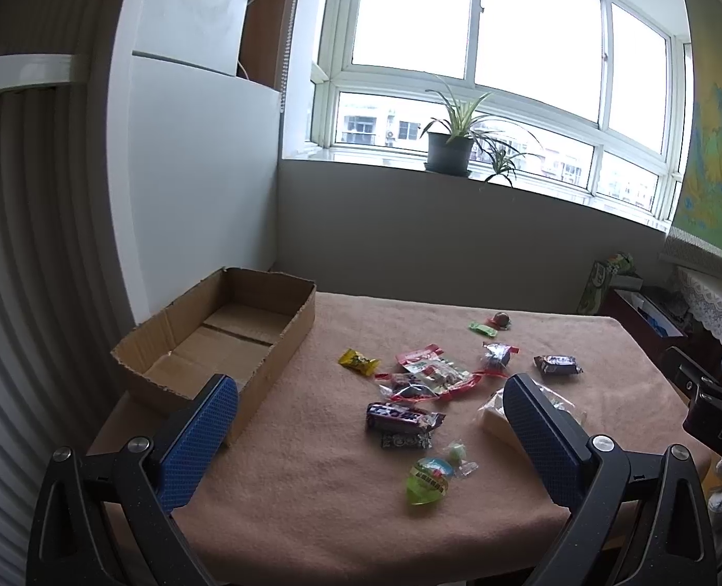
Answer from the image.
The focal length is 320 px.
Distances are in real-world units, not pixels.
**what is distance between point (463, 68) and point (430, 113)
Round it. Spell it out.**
Thirty-one centimetres.

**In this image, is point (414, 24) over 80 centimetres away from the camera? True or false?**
True.

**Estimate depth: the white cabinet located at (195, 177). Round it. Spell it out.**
Forty-three centimetres.

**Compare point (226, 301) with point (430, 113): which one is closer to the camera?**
Point (226, 301).

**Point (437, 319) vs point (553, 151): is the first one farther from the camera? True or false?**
False.

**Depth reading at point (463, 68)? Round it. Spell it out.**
One hundred twenty-five centimetres.

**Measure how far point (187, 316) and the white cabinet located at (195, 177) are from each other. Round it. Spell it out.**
Twenty-two centimetres.

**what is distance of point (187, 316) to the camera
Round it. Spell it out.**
Thirty-nine centimetres.

